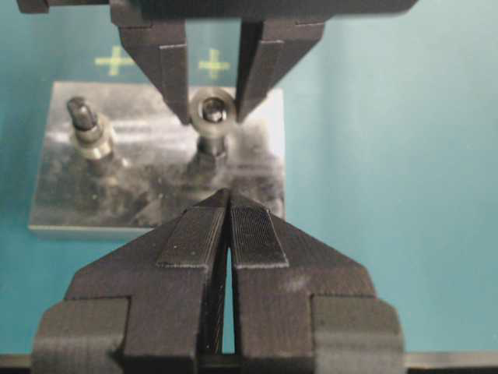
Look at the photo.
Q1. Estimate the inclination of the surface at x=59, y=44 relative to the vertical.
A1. ~90°

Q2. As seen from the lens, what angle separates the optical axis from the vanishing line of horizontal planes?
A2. ~67°

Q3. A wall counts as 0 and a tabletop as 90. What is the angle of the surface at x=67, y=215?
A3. ~89°

